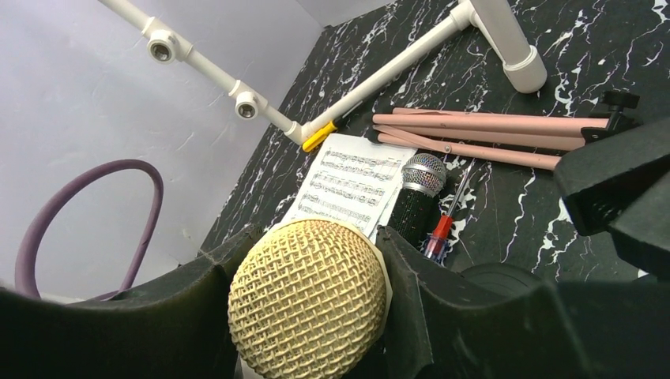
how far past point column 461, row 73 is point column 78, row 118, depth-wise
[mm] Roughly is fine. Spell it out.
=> one hundred ninety-three millimetres
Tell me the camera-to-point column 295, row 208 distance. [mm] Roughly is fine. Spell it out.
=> five hundred ninety-eight millimetres
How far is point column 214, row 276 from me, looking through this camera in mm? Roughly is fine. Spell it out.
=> ninety-one millimetres
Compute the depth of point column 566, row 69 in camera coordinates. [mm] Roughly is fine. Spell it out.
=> three hundred sixty-five millimetres
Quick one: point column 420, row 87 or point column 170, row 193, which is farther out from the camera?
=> point column 170, row 193
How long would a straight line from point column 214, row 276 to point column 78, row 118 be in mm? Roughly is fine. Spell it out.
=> seven hundred sixty-six millimetres
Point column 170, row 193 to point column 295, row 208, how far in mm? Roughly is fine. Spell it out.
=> three hundred sixty-six millimetres
